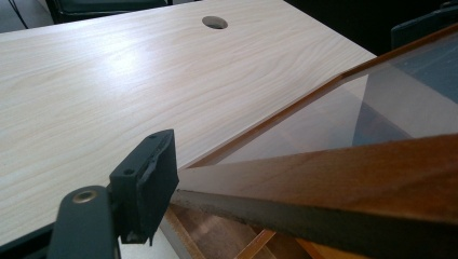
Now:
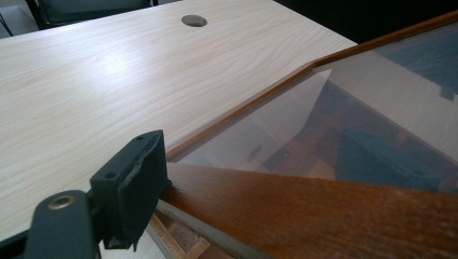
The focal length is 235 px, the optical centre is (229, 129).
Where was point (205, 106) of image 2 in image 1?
[227, 112]
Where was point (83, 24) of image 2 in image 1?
[104, 19]
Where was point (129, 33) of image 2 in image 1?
[149, 32]
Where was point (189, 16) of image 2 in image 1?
[209, 17]
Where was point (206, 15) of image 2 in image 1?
[227, 17]
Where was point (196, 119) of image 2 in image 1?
[217, 126]
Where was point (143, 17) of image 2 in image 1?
[163, 16]
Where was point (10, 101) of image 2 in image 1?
[31, 97]
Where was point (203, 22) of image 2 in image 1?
[224, 24]
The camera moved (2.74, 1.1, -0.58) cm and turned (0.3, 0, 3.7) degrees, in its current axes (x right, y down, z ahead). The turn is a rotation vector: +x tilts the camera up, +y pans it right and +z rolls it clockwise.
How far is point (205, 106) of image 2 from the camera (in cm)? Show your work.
In image 1: (227, 112)
Lens distortion: small
Without the rotation = (227, 112) rotated by (-0.3, 0, -3.7) degrees = (226, 113)
Parallax in x = 226 − 205 = 21 px
Pixels from centre = 226 − 229 = -3 px
Depth = (focal length × move right − pixels from centre × move ahead) / parallax = (235 × 2.74 − (-3) × (-0.58)) / 21 = (643.9 − 1.74) / 21 = 642.16 / 21 = 30.6 cm
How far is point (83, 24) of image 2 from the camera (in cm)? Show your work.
In image 1: (104, 19)
Lens distortion: small
Without the rotation = (104, 19) rotated by (-0.3, 0, -3.7) degrees = (98, 29)
Parallax in x = 98 − 83 = 15 px
Pixels from centre = 98 − 229 = -131 px
Depth = (focal length × move right − pixels from centre × move ahead) / parallax = (235 × 2.74 − (-131) × (-0.58)) / 15 = (643.9 − 75.98) / 15 = 567.92 / 15 = 37.9 cm
